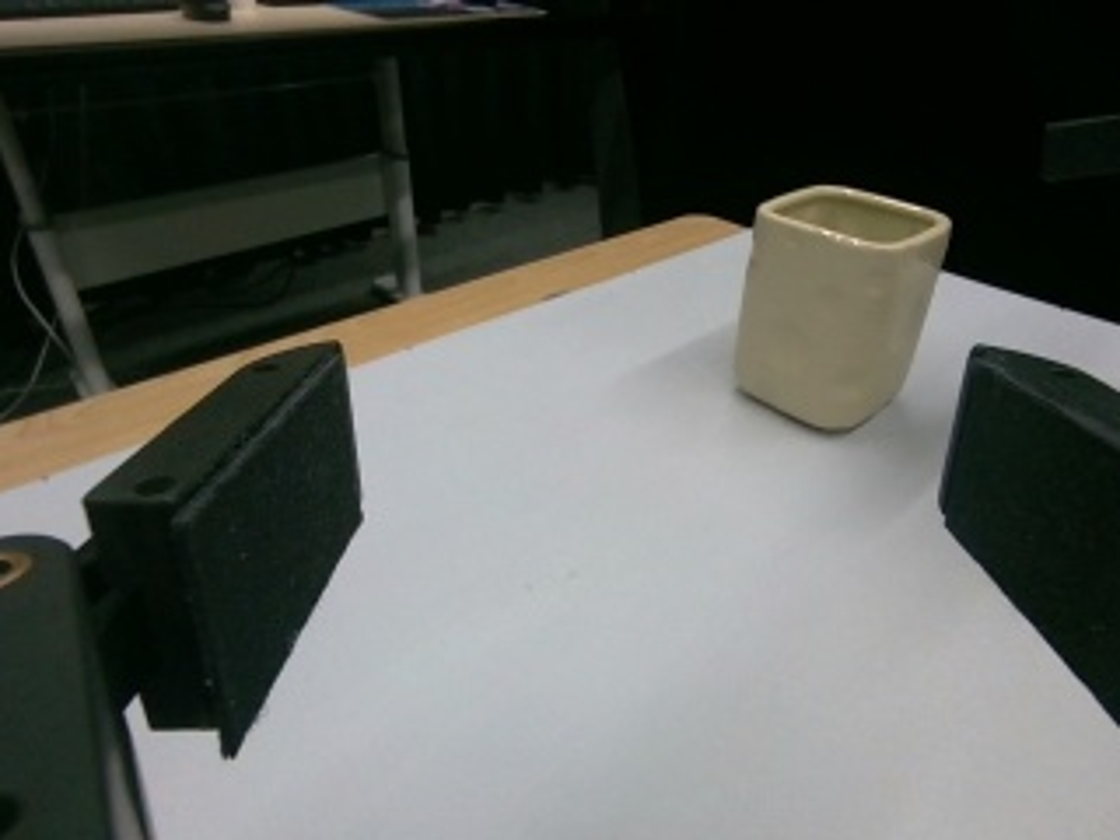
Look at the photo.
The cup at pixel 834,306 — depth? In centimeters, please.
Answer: About 37 centimeters.
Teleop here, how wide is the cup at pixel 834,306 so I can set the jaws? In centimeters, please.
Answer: 9 centimeters, roughly.
